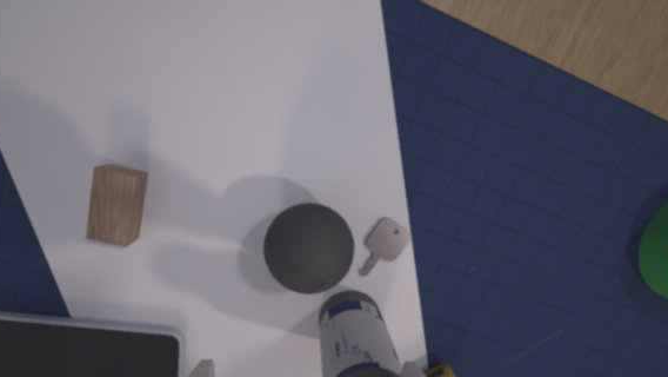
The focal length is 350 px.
### State the gripper-frame displacement from the fingertips to the ball.
0.0 centimetres left, 4.6 centimetres up and 4.2 centimetres forward in the hand's frame.

### What is the remaining forward travel for the fingers to reach the phone?
Roughly 8.7 centimetres.

### I need the distance from the fingertips to the bottle.
Estimated at 3.4 centimetres.

### How far away along the pointing direction is the block from the gripper fingertips?
Approx. 7.5 centimetres.

### vertical offset of the block from the tool axis in the tool frame?
Jog 6.4 centimetres up.

### Given the gripper's current pointing direction, how far ahead of the fingertips is the key?
9.6 centimetres ahead.

### find the forward offset of pixel (539, 305) from the fingertips along the gripper's axis
Pixel (539, 305) is 10.4 centimetres ahead.

